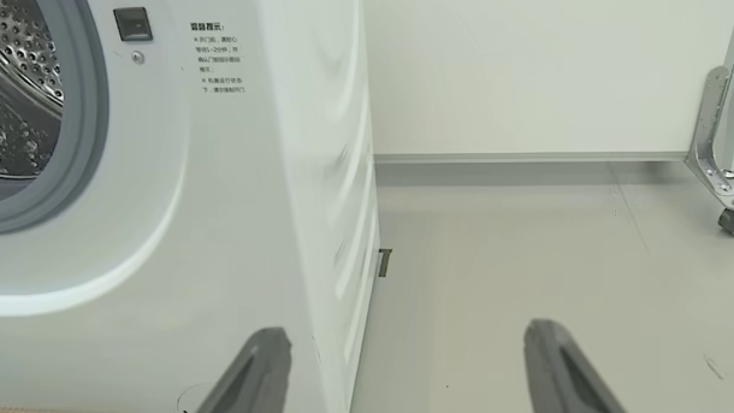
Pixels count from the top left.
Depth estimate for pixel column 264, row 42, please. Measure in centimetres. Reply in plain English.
Somewhere near 39.0 centimetres.
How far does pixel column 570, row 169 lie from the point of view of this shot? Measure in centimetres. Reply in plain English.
116.6 centimetres.
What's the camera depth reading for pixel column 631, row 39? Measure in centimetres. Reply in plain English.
96.7 centimetres or so.
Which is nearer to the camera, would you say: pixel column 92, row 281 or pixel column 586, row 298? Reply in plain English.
Pixel column 92, row 281.
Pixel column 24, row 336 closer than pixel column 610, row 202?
yes
